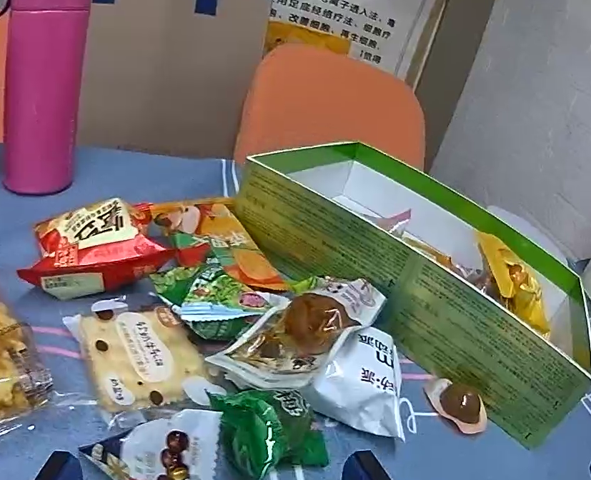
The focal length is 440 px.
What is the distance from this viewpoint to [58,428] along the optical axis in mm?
156

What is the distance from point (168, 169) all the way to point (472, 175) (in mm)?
879

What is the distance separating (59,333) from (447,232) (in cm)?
38.7

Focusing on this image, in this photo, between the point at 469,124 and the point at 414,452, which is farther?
the point at 469,124

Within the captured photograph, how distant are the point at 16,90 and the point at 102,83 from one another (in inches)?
18.70

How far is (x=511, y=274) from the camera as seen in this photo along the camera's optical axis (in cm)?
33.3

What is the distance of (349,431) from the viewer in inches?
8.42

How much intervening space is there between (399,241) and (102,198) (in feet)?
0.79

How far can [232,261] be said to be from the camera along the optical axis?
29.2 cm

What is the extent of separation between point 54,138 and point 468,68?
1.12 m

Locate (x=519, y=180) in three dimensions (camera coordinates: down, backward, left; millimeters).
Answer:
(-159, -916, -515)

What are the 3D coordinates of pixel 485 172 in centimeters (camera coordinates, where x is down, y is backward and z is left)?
(-18.7, -103.0, -47.8)

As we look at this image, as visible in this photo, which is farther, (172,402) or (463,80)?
(463,80)

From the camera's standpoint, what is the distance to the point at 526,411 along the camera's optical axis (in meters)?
0.24

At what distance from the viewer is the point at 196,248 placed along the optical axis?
0.918 feet

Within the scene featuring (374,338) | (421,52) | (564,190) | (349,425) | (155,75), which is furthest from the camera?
(421,52)

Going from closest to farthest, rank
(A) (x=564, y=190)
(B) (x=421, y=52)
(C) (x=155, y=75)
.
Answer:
(C) (x=155, y=75)
(A) (x=564, y=190)
(B) (x=421, y=52)

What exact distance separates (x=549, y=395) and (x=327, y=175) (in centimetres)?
29.8

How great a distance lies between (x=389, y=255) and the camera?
0.903ft

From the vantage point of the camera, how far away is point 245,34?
75.8 cm

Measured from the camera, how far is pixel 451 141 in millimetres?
1172

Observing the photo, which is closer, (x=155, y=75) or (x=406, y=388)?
(x=406, y=388)

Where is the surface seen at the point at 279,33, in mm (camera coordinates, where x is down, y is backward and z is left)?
(-495, -972, 18)
